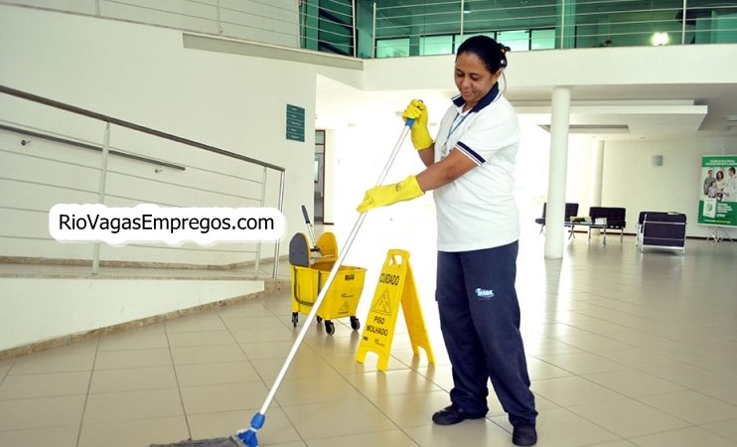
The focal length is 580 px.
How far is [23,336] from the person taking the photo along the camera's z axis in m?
3.23

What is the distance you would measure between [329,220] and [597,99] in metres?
7.87

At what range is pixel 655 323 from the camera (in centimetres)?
456

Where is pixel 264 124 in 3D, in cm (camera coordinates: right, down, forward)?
(-125, -119, 705)

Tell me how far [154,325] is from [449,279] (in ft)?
8.22

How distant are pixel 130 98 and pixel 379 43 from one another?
5.43m

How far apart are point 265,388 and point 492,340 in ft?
3.88

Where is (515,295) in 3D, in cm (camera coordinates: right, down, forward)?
(58, 29, 232)

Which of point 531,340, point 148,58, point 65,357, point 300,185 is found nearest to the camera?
point 65,357

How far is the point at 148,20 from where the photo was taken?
6160 millimetres

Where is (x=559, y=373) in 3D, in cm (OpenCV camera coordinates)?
(105, 82, 320)

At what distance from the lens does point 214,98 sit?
6414 mm

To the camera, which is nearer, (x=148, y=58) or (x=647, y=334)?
(x=647, y=334)

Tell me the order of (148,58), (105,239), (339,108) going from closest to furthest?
1. (105,239)
2. (148,58)
3. (339,108)

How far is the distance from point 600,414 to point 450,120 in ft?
4.78

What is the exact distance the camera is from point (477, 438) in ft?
7.57

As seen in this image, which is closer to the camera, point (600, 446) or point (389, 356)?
point (600, 446)

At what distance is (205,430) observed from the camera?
2287mm

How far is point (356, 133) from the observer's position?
15.2 m

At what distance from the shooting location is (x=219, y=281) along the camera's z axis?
15.7 feet

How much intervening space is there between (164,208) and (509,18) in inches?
269

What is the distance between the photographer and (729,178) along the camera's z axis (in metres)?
14.4
